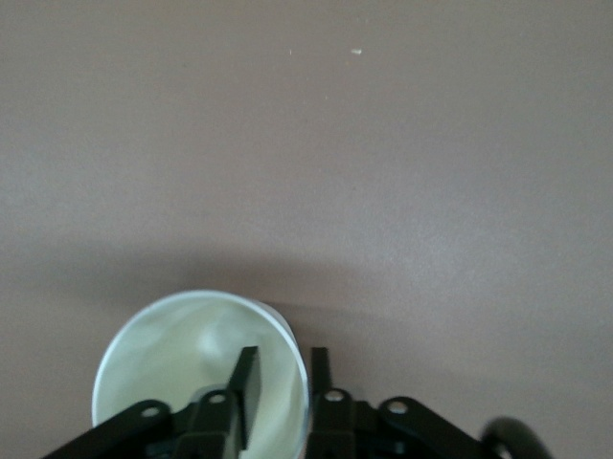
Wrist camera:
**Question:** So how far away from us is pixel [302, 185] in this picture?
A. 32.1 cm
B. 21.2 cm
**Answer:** B. 21.2 cm

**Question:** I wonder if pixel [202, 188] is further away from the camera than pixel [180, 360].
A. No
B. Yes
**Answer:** B. Yes

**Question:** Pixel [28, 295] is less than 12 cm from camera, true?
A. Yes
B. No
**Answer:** B. No

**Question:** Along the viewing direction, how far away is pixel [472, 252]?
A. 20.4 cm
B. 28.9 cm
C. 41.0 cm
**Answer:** A. 20.4 cm

